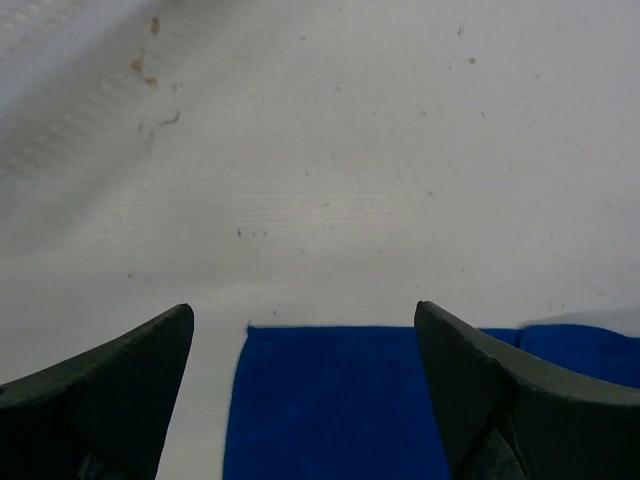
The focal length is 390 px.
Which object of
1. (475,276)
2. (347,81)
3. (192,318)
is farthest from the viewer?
(475,276)

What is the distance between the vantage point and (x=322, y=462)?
29.5 centimetres

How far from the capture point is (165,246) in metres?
0.266

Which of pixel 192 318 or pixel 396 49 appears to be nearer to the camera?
pixel 192 318

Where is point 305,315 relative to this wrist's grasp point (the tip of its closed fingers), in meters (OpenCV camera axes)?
(-0.008, 0.030, 0.145)

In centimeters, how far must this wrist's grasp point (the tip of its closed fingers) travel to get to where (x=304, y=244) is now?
14.8

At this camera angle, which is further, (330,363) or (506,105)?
(506,105)

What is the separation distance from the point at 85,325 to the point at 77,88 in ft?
0.506

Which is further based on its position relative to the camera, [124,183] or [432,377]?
[124,183]

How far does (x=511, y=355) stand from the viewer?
93 mm

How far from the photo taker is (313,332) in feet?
0.966

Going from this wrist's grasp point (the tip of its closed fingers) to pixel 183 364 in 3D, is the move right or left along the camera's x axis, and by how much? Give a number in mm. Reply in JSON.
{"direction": "left", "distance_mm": 42}

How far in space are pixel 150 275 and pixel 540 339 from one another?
1.090ft

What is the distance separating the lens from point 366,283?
307 millimetres

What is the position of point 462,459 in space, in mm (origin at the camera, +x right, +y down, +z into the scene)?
(36, 57, 101)

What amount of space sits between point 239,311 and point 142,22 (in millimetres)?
209

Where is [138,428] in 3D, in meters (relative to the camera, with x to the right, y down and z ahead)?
(-0.049, 0.049, 0.101)

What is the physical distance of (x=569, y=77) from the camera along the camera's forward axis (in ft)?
1.205

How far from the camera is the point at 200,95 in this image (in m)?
0.273

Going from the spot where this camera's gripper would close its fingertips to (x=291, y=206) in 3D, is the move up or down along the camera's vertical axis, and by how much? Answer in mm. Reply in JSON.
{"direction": "up", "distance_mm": 52}

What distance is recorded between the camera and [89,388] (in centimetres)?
8.0

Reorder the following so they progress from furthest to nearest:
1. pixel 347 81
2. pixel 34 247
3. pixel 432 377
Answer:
pixel 347 81, pixel 34 247, pixel 432 377

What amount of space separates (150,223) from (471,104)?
277 mm

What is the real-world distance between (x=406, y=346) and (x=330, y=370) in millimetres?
66

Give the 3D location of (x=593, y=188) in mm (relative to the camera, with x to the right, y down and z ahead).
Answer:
(260, -53, 375)

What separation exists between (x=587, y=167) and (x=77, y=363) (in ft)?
1.417

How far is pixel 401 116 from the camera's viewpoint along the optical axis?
317 millimetres
